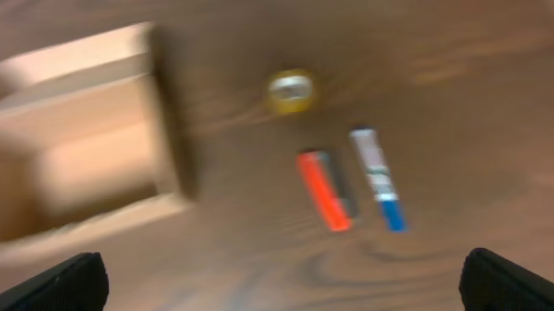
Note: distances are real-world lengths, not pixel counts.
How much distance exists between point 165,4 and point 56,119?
234 millimetres

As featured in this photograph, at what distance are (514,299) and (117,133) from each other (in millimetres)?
466

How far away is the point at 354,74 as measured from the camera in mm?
491

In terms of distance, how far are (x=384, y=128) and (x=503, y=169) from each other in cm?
16.2

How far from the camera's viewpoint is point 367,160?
457mm

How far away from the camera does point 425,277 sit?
42.0 centimetres

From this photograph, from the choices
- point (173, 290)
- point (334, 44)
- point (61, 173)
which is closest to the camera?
point (173, 290)

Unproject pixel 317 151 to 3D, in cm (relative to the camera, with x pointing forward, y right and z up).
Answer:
(45.9, 5.2, 0.5)

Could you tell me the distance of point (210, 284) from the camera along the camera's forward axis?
1.348 ft

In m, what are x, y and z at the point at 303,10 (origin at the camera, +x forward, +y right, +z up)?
(0.518, 0.039, 0.215)

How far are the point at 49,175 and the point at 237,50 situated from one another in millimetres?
294

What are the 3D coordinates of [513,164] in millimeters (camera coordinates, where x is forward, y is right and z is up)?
(462, 310, -12)

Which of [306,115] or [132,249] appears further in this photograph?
[306,115]

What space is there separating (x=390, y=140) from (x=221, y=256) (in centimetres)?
26.0

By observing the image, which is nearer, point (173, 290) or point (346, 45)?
point (173, 290)

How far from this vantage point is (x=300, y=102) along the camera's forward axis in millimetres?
463

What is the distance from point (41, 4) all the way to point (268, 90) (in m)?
0.36

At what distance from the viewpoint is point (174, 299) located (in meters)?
0.41

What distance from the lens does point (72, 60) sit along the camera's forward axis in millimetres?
468

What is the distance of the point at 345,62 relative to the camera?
0.50 metres

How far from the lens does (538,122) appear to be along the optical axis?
18.90 inches

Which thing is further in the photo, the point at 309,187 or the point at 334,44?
the point at 334,44

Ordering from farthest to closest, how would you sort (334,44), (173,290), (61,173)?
(334,44)
(61,173)
(173,290)
